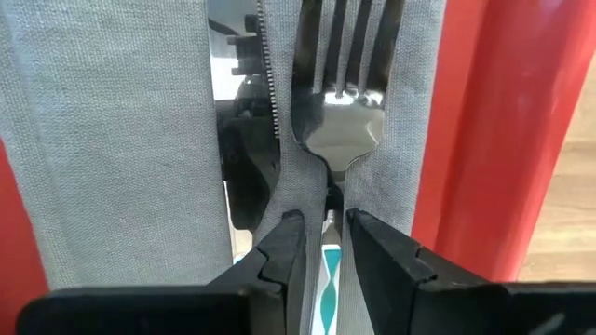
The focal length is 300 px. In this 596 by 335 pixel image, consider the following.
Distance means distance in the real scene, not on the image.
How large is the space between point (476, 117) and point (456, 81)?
14mm

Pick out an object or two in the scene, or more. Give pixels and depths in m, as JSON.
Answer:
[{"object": "fork", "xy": [337, 102], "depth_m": 0.093}]

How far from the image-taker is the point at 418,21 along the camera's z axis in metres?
0.090

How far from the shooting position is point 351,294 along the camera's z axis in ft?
0.385

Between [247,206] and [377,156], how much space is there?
0.155ft

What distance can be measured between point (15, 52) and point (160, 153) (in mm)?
45

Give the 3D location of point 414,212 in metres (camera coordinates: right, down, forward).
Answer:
(0.041, 0.017, 0.111)

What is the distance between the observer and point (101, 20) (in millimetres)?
80

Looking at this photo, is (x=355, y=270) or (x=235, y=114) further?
(x=355, y=270)

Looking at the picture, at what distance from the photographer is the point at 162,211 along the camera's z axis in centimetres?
9.9

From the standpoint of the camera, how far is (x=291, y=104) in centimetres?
9.2

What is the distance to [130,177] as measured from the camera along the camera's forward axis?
0.094 meters

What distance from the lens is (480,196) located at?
0.109m

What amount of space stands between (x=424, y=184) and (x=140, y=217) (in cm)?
9.8

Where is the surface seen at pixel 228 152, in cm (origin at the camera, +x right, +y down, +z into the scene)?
(-2.4, -0.5, 9.6)

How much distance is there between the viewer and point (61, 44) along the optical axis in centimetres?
8.1

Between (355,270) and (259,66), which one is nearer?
(259,66)
